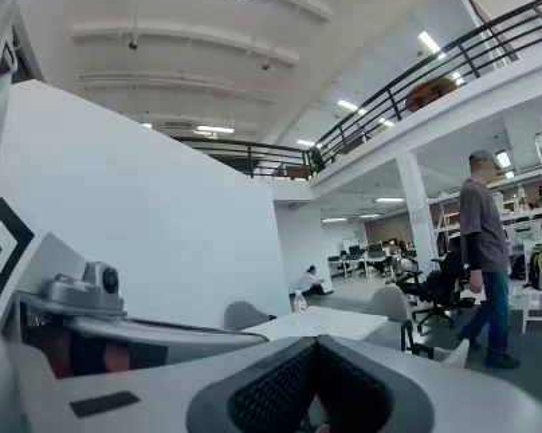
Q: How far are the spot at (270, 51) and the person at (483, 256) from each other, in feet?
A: About 20.0 ft
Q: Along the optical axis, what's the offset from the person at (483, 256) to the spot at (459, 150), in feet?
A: About 6.5 ft
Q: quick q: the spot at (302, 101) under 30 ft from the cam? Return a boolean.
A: True
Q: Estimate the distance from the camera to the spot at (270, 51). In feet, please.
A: About 15.2 ft
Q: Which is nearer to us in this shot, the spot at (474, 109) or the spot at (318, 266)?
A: The spot at (474, 109)
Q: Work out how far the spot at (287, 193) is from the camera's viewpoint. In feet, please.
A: About 15.1 ft
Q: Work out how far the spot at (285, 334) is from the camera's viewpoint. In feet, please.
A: About 3.5 ft
